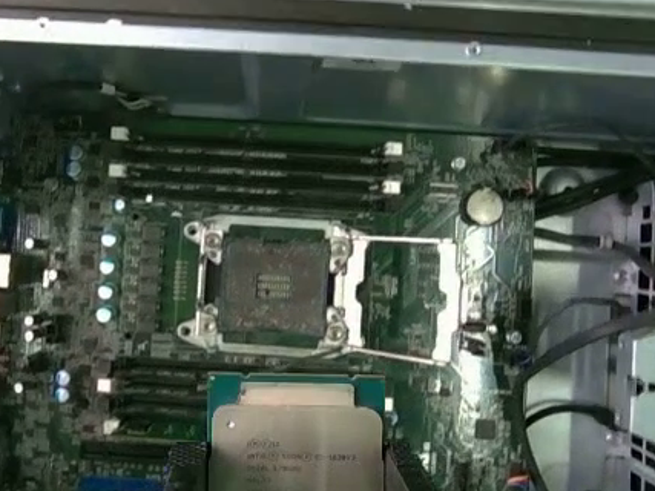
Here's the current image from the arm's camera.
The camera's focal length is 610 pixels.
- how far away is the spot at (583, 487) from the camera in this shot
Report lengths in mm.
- About 369 mm.
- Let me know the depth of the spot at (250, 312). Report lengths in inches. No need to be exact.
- About 13 in from the camera.
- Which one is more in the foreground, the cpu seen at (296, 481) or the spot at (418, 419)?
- Should be the cpu seen at (296, 481).
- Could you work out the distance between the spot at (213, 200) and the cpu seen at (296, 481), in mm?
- It comes to 207 mm.
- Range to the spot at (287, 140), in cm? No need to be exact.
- Maybe 34 cm.
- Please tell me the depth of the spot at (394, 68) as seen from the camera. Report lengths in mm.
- 224 mm or so.
